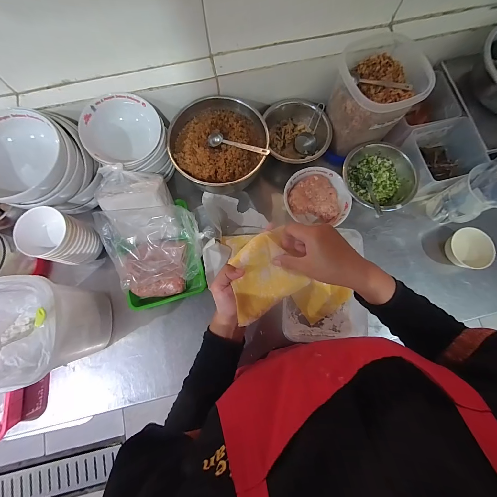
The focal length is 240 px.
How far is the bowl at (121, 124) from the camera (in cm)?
49.6
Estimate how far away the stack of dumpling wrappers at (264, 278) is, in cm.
35.6
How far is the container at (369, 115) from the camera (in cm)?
53.2
